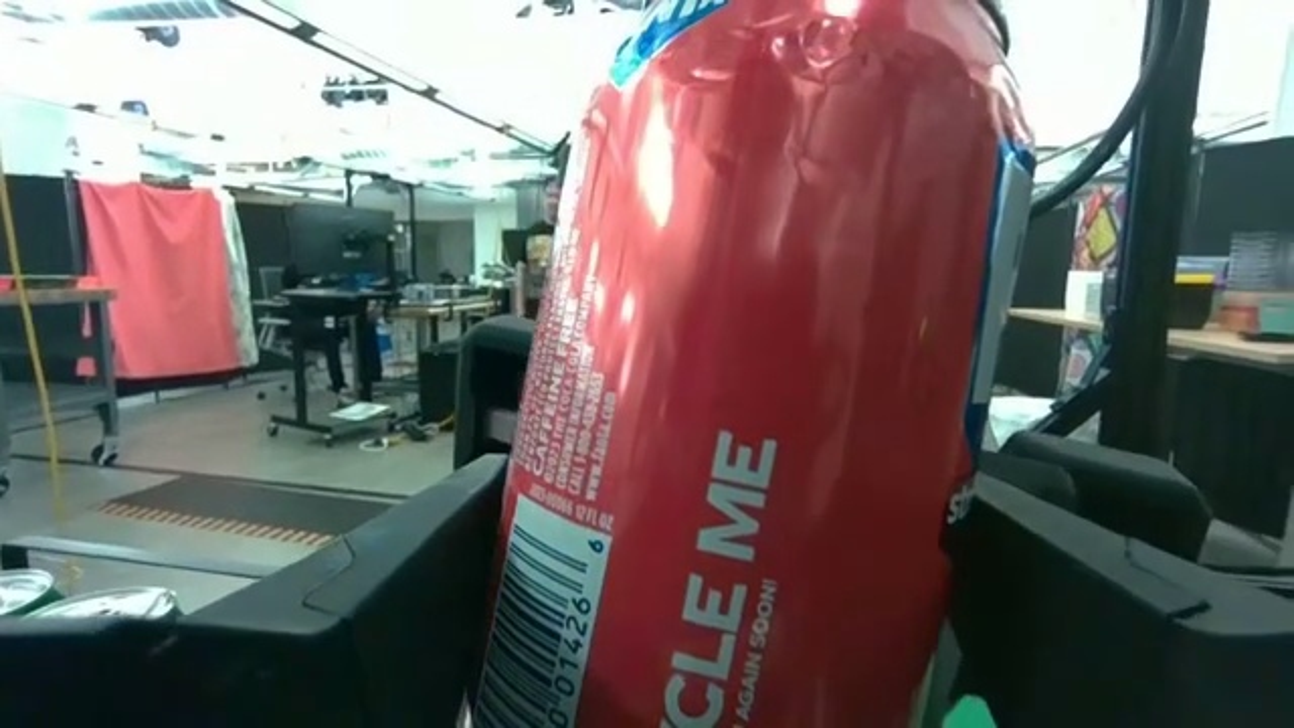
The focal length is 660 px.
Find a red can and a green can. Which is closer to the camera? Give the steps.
Red can: at (793, 219), depth ≈ 6.8 cm
Green can: at (43, 595), depth ≈ 29.7 cm
Depths: 6.8 < 29.7
Answer: red can
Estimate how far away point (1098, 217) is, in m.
3.95
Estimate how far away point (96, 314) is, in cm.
356.2
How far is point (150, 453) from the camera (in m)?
3.58
